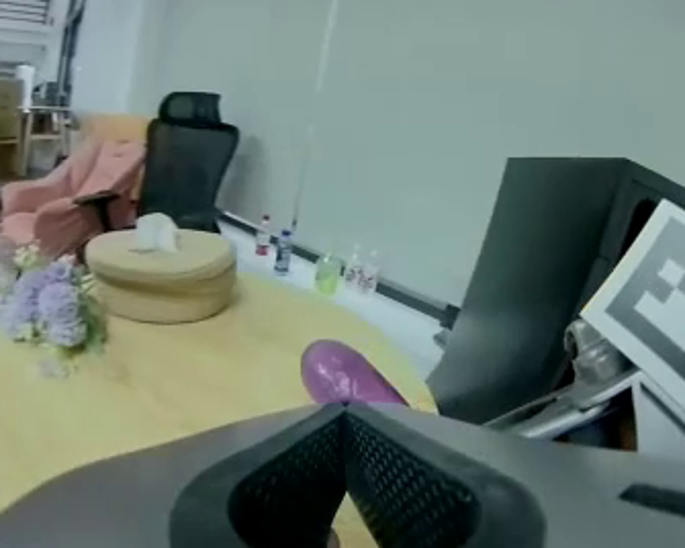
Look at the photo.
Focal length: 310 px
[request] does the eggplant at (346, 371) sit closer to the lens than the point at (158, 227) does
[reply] yes
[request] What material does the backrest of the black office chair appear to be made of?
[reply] The backrest of the black office chair appears to be made of mesh fabric.
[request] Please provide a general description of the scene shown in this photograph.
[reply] The photograph shows an indoor space with a light wooden table, on which rest a purple object, a lidded tissue container and some pale purple flowers. Behind the table are a black office chair, a pink armchair and several bottles lined up near a pale wall. A dark gripper occupies the foreground, and a large dark box-like object stands on the right.
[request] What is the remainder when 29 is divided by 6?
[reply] The remainder when 29 is divided by 6 is 5.
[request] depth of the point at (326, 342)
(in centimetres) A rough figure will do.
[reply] 23 cm
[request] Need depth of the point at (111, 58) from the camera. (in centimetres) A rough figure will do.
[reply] 201 cm
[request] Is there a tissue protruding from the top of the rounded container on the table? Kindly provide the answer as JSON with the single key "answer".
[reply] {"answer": "yes"}
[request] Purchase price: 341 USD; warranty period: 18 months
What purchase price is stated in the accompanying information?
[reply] 341 USD
